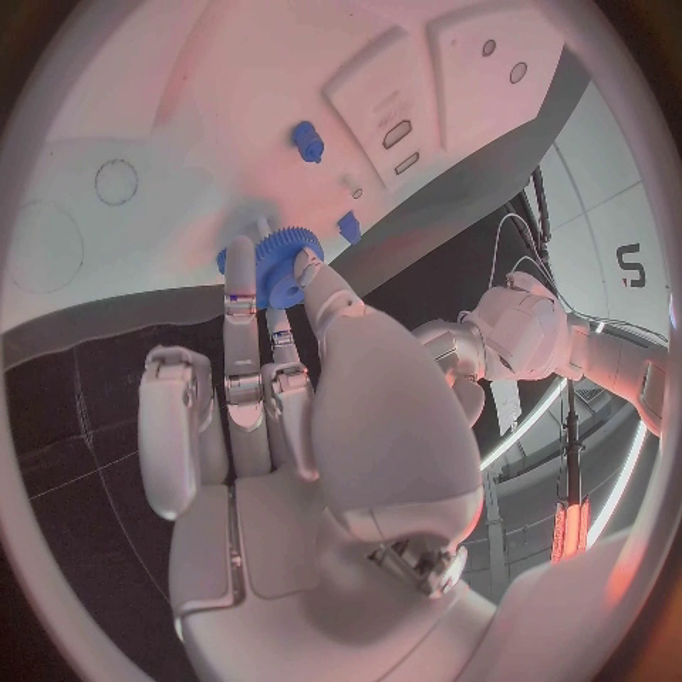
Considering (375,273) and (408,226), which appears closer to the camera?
(408,226)

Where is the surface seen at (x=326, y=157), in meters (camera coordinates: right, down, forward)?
(-0.006, -0.102, 0.110)

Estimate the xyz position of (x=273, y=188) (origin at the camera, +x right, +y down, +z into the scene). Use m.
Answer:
(-0.043, -0.085, 0.114)

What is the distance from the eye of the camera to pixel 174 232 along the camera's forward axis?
0.09m

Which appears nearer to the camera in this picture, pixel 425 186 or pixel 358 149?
pixel 358 149

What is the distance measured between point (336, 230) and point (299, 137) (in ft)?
0.41

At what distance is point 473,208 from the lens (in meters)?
0.34

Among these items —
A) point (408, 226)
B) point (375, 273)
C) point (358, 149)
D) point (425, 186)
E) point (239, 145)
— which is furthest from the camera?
point (375, 273)

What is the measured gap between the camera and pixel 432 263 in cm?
63.1

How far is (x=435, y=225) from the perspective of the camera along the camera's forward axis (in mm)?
346

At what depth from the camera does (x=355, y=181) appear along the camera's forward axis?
0.14 meters

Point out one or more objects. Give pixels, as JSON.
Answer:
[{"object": "gear", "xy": [274, 269]}]

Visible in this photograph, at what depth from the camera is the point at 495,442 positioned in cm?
83.9

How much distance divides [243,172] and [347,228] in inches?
4.67

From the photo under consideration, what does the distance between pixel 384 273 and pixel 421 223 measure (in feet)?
0.75

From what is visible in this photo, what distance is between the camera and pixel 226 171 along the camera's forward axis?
0.08 meters

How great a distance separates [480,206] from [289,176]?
490mm

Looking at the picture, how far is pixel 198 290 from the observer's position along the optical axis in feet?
0.52
